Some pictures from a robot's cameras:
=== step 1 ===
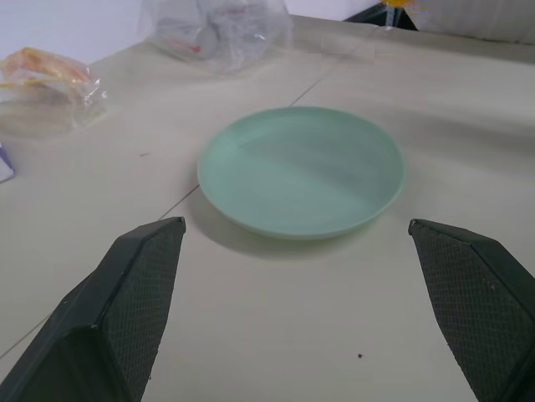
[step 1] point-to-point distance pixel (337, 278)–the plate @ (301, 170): 124 millimeters
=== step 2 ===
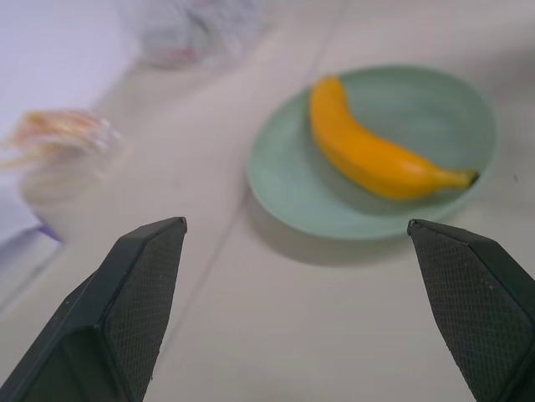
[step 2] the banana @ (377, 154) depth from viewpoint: 228 millimeters
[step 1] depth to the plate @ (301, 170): 327 millimeters
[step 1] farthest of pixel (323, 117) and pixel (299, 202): pixel (323, 117)
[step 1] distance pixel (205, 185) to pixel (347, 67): 342 millimeters
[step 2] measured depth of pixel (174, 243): 92 millimeters
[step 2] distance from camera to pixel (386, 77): 306 millimeters
